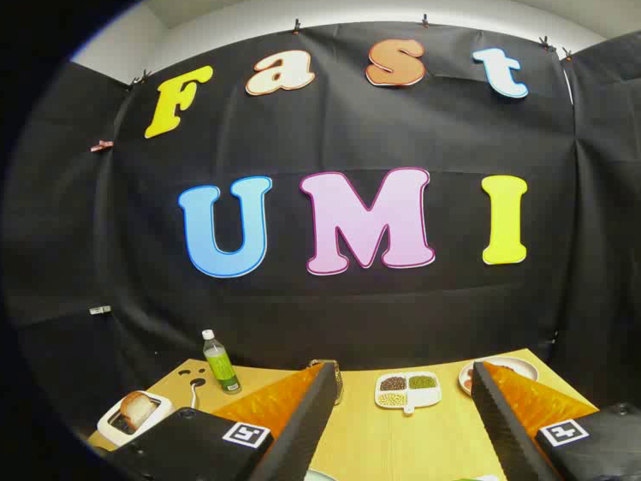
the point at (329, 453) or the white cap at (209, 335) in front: The point at (329, 453)
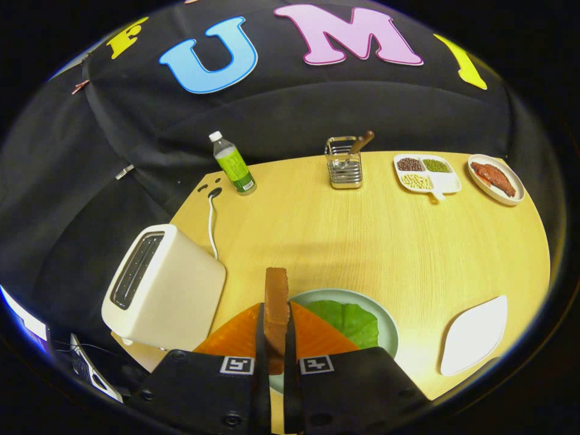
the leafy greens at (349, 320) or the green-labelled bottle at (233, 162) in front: The leafy greens
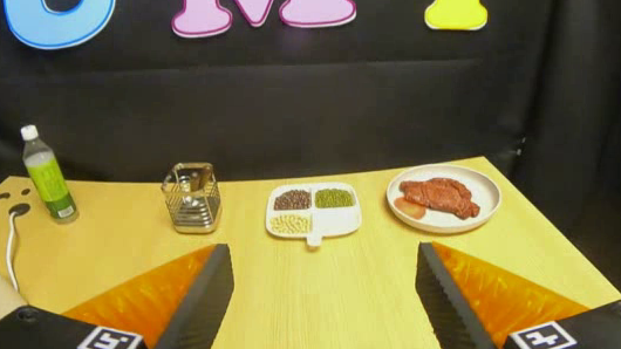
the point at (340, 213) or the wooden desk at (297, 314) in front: The wooden desk at (297, 314)
